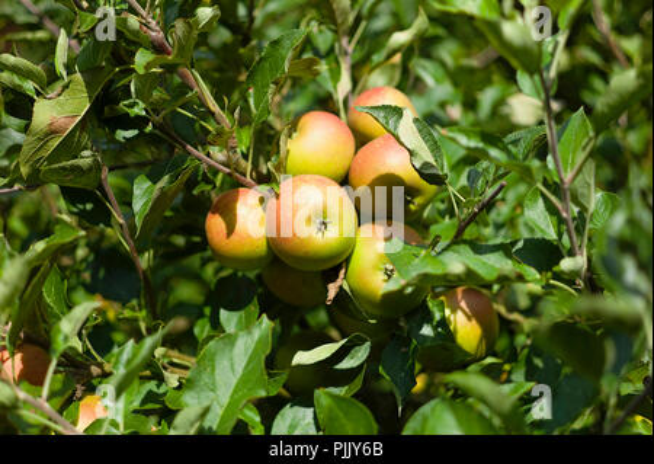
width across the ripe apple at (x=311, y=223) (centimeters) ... 7.0
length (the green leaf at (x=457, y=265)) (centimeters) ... 8.9
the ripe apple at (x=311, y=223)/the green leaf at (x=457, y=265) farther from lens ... ripe apple
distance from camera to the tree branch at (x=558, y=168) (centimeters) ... 63.1
